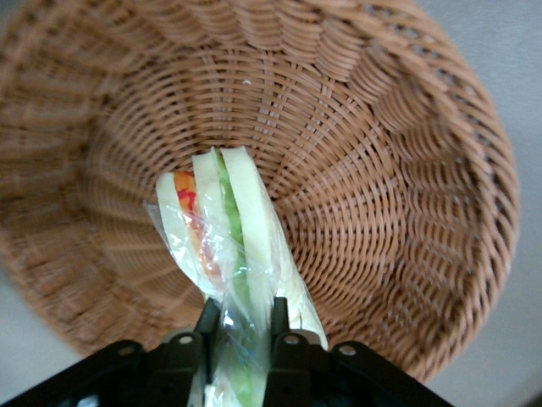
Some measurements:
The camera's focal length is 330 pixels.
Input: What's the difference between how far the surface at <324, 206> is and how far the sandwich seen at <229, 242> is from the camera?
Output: 4.2 centimeters
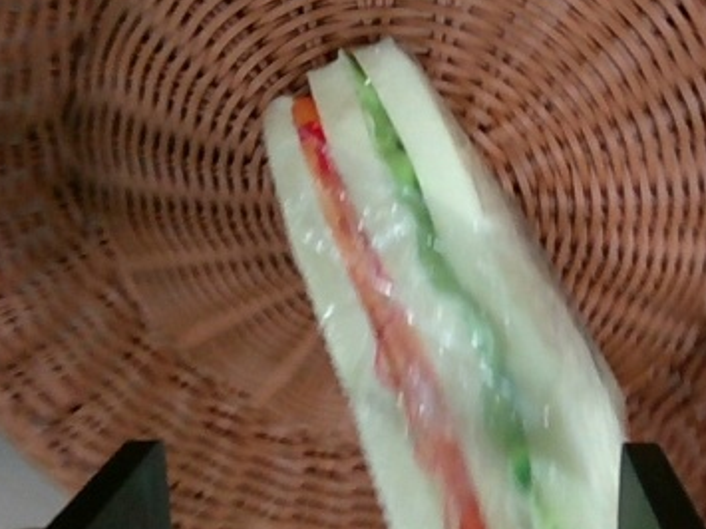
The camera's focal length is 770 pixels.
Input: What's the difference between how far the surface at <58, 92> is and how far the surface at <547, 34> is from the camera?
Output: 4.4 centimeters
